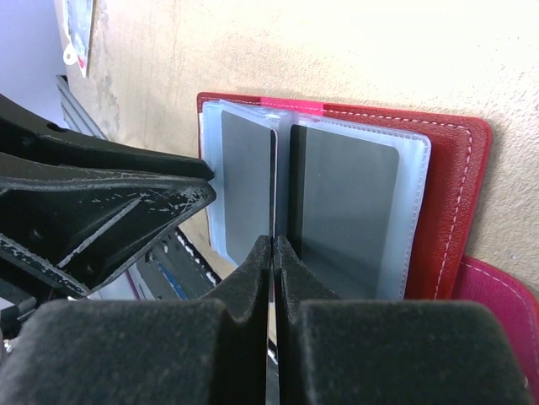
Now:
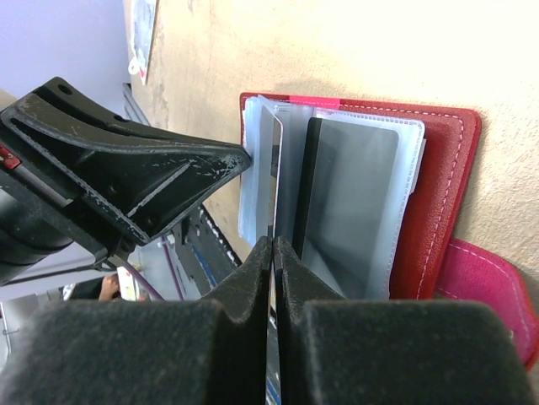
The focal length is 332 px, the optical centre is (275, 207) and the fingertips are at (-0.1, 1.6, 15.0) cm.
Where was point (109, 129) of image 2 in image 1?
[38, 146]
